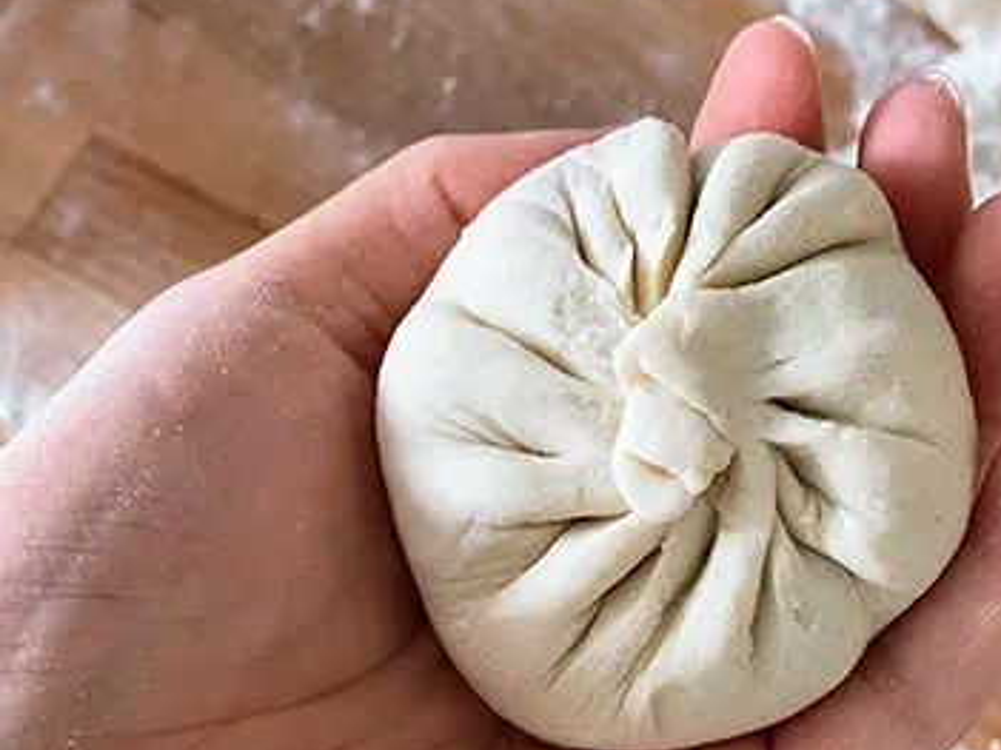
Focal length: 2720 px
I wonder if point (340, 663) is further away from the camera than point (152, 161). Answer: No.
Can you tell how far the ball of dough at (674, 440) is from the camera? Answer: 0.298 metres.
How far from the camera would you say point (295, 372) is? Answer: 0.322 metres.
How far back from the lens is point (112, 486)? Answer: 0.304 metres.
